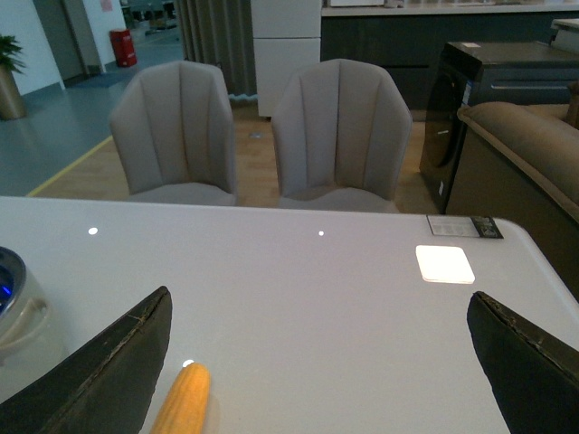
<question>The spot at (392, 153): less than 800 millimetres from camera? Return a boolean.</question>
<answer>false</answer>
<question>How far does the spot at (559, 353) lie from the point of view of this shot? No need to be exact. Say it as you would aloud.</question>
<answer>seventy-four millimetres</answer>
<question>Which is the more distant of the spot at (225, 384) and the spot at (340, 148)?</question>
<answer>the spot at (340, 148)</answer>
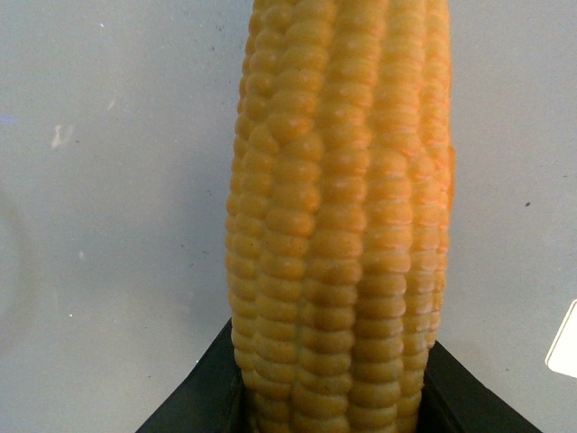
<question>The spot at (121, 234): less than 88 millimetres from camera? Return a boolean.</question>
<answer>false</answer>
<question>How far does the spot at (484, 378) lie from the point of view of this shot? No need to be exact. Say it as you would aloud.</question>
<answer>one hundred twenty-nine millimetres</answer>
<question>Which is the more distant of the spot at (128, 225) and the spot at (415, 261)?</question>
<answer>the spot at (128, 225)</answer>
